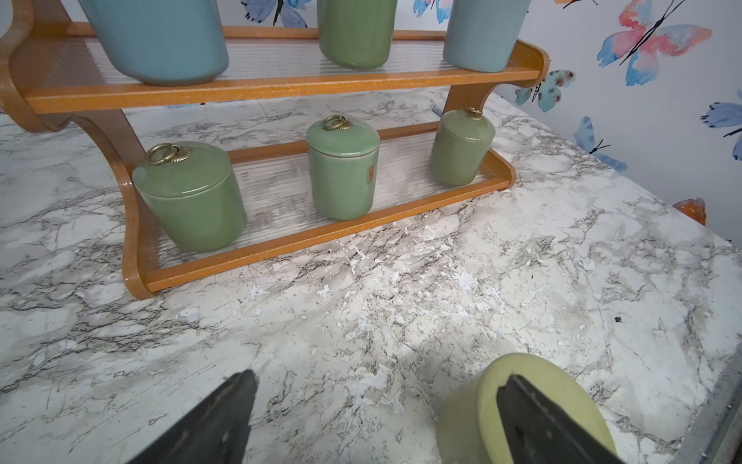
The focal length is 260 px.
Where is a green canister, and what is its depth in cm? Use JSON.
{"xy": [465, 136], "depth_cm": 33.5}
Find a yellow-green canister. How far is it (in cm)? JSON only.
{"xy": [184, 178], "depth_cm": 21.7}
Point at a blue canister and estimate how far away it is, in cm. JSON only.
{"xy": [160, 39], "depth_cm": 16.3}
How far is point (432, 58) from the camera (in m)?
0.317
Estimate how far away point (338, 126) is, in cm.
27.0
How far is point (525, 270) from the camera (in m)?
0.333
